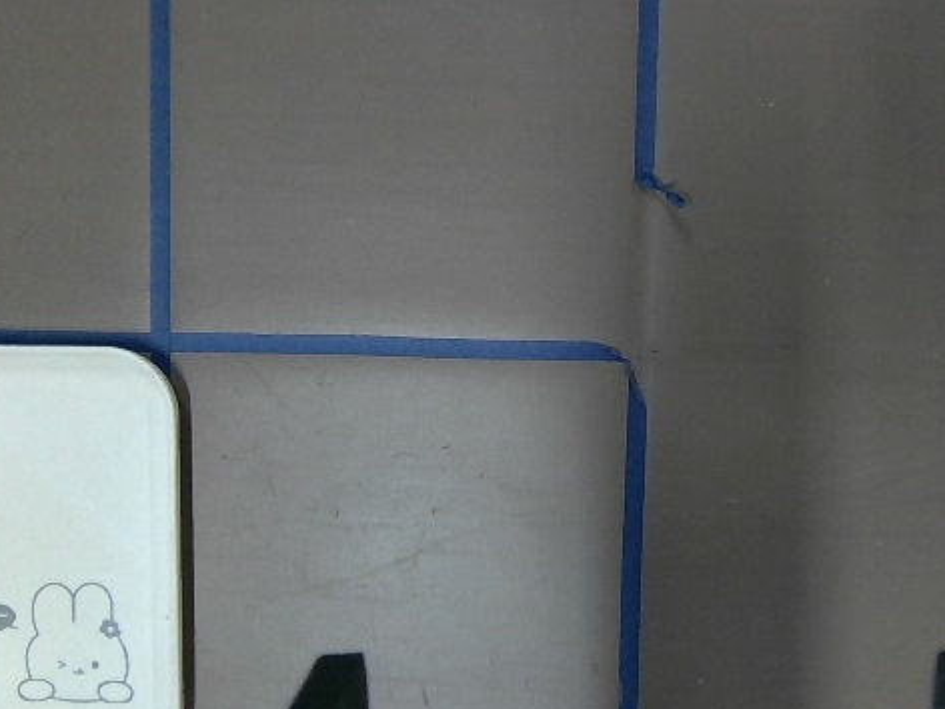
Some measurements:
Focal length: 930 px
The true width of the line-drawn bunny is 4.9 centimetres.
